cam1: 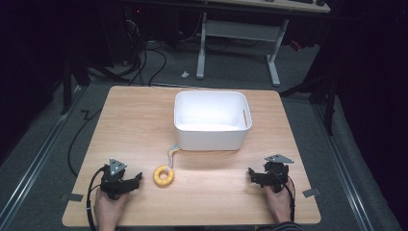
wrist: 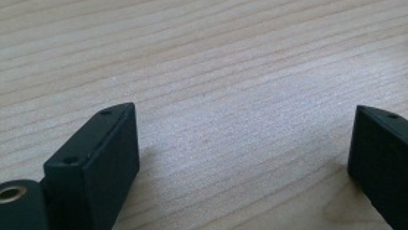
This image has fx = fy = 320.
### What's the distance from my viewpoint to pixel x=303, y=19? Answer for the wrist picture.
13.6 centimetres

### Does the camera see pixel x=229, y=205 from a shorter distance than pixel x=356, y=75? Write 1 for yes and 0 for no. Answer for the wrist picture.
1

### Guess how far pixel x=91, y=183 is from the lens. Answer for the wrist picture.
6.4 centimetres

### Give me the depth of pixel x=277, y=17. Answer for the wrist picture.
13.7 centimetres

